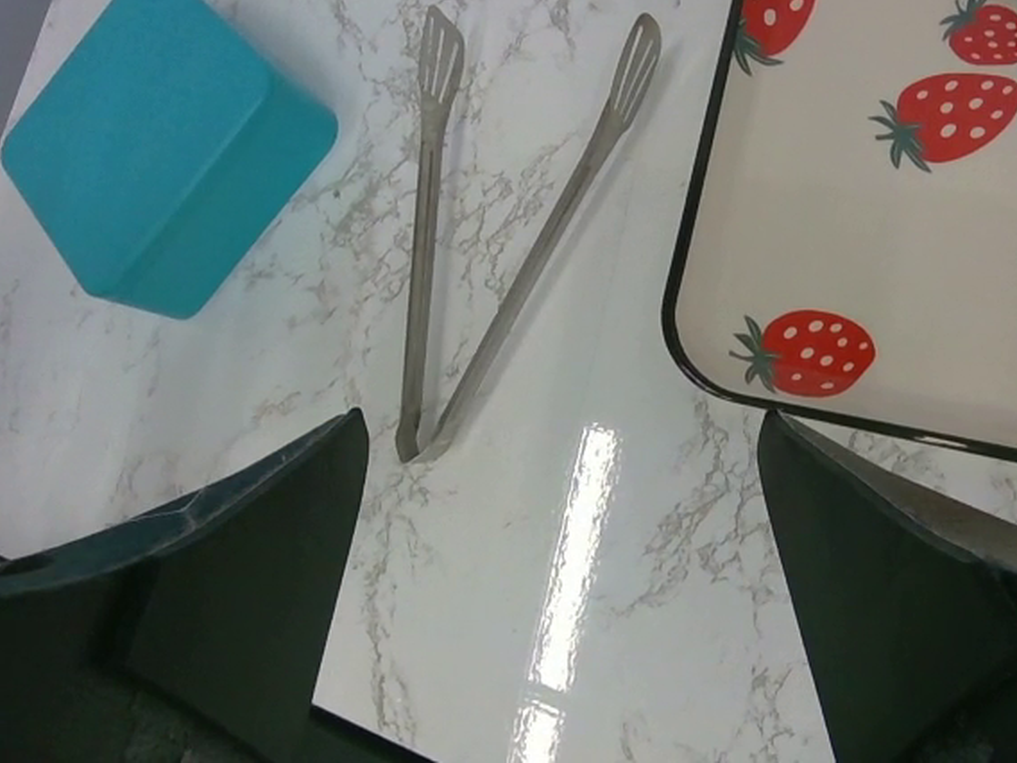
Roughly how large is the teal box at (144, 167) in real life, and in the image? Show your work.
Real size ~ 18.0 cm
Edge pixels: (67, 264), (246, 42)
Size in pixels = sqrt((246 - 67)**2 + (264 - 42)**2) = 285 px
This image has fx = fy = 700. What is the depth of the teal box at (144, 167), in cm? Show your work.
Depth = focal length * real size / size in pixels = 700 * 18.0 / 285 = 44.2 cm
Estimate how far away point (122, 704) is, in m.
0.069
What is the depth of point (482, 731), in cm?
35.2
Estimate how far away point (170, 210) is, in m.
0.415
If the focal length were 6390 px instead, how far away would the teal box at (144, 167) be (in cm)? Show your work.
Depth = focal length * real size / size in pixels = 6390 * 18.0 / 285 = 403.6 cm
